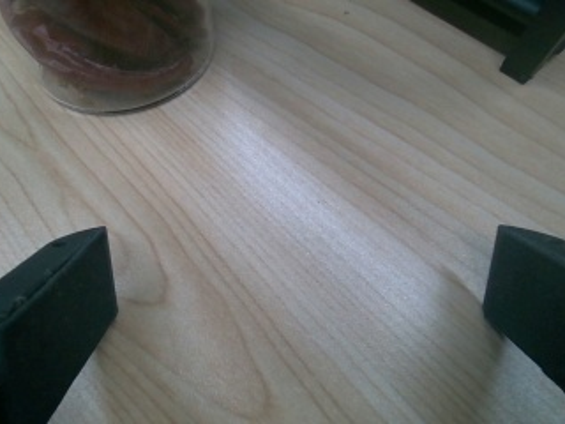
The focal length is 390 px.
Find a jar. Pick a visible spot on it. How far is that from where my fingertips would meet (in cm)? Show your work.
Where the fingertips would meet: at (292, 234), depth ~ 11.2 cm
Jar: at (110, 53), depth ~ 10.9 cm
Ahead = object depth - fingertip depth = 10.9 - 11.2 = -0.3 cm
Right of the fingertips ~ -5.2 cm
Down from the fingertips ~ -5.2 cm
Total distance = sqrt(ahead**2 + right**2 + down**2) = sqrt((-0.3)**2 + (-5.2)**2 + (-5.2)**2) = 7.4 cm
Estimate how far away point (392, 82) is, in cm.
13.1
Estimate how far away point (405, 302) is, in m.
0.097
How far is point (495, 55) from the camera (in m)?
0.138
